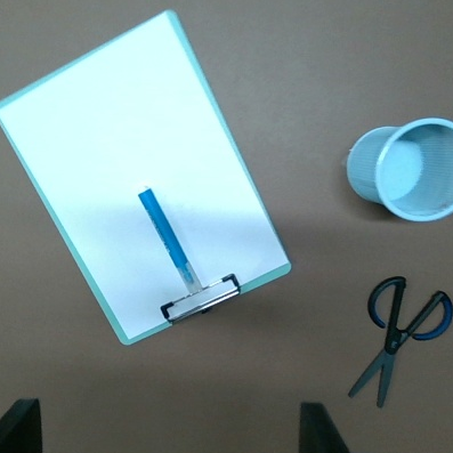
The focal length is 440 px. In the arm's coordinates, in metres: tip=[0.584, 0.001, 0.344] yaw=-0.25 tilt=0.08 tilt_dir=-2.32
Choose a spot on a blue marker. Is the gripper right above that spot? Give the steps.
Blue marker: at (146, 196)
Going straight down, the gripper lands at: (202, 249)
Gap right in the picture ≈ -0.060 m
Gap up in the picture ≈ 0.061 m
Picture right, in the arm's axes = (cos(yaw), sin(yaw)) = (cos(-0.25), sin(-0.25)) = (0.969, -0.247)
Picture up, in the arm's axes = (-sin(yaw), cos(yaw)) = (0.247, 0.969)
Move = gap right × picture right + gap up × picture up = -0.060 × (0.969, -0.247) + 0.061 × (0.247, 0.969) = (-0.043, 0.074) m
Target = tip + move = (0.584, 0.001) + (-0.043, 0.074) = (0.541, 0.075) m
Distance to move = √((-0.043)² + 0.074²) = 0.086 m
Lined up (within 0.02 m)? 0.086 ≥ 0.02, so no
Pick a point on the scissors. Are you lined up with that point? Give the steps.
Scissors: at (397, 336)
Going straight down, the gripper lands at: (202, 249)
Gap right in the picture ≈ 0.227 m
Gap up in the picture ≈ -0.104 m
Picture right, in the arm's axes = (cos(yaw), sin(yaw)) = (cos(-0.25), sin(-0.25)) = (0.969, -0.247)
Picture up, in the arm's axes = (-sin(yaw), cos(yaw)) = (0.247, 0.969)
Move = gap right × picture right + gap up × picture up = 0.227 × (0.969, -0.247) + (-0.104) × (0.247, 0.969) = (0.194, -0.157) m
Target = tip + move = (0.584, 0.001) + (0.194, -0.157) = (0.778, -0.156) m
Distance to move = √(0.194² + (-0.157)²) = 0.250 m
Lined up (within 0.02 m)? 0.250 ≥ 0.02, so no
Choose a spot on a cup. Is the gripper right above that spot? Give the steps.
Cup: at (418, 168)
Going straight down, the gripper lands at: (202, 249)
Gap right in the picture ≈ 0.232 m
Gap up in the picture ≈ 0.088 m
Picture right, in the arm's axes = (cos(yaw), sin(yaw)) = (cos(-0.25), sin(-0.25)) = (0.969, -0.247)
Picture up, in the arm's axes = (-sin(yaw), cos(yaw)) = (0.247, 0.969)
Move = gap right × picture right + gap up × picture up = 0.232 × (0.969, -0.247) + 0.088 × (0.247, 0.969) = (0.247, 0.028) m
Target = tip + move = (0.584, 0.001) + (0.247, 0.028) = (0.831, 0.029) m
Distance to move = √(0.247² + 0.028²) = 0.249 m
Lined up (within 0.02 m)? 0.249 ≥ 0.02, so no
